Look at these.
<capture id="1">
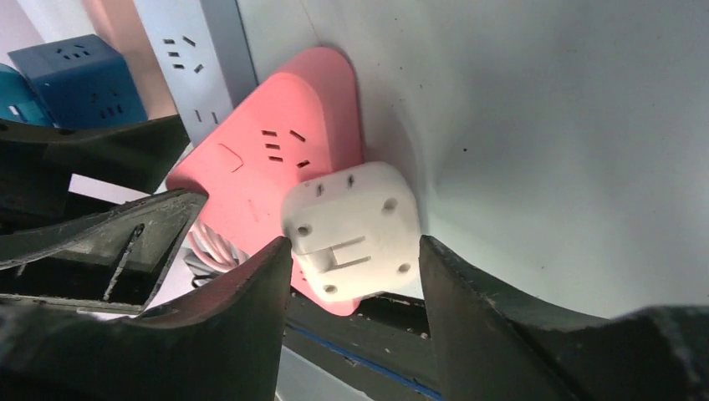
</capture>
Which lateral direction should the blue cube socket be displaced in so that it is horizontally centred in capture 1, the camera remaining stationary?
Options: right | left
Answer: right
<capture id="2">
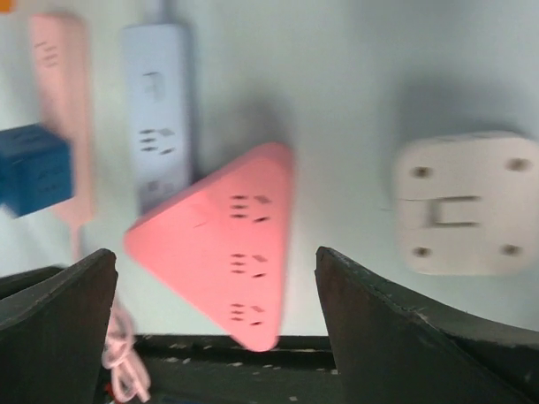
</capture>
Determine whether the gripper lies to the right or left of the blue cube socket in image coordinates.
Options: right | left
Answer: right
